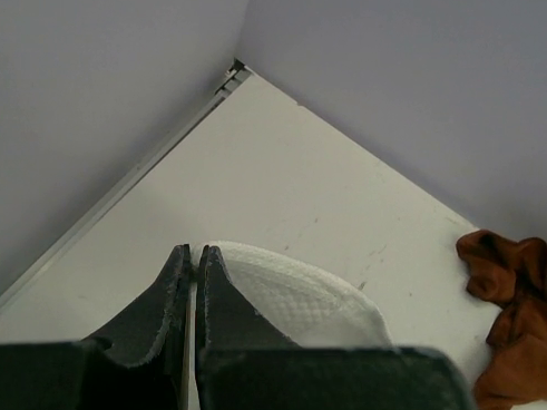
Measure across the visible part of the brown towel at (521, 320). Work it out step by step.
Real size ≈ 18.8 cm
Edge pixels: (513, 242), (531, 401)
Size in pixels = √((531 - 513)² + (401 - 242)²) = 160 px
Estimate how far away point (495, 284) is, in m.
0.561
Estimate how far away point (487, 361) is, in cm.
54.0
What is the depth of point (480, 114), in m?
0.538
